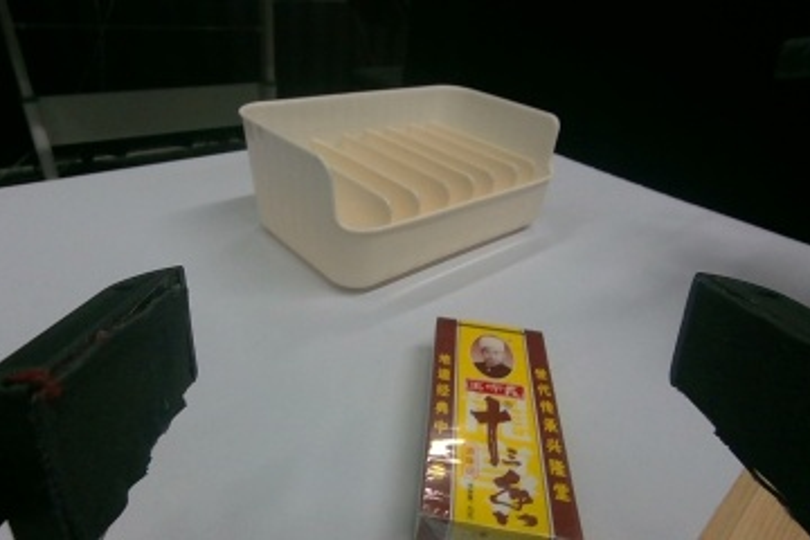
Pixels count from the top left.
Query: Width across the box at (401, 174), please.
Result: 245 millimetres
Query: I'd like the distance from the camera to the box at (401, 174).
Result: 364 millimetres
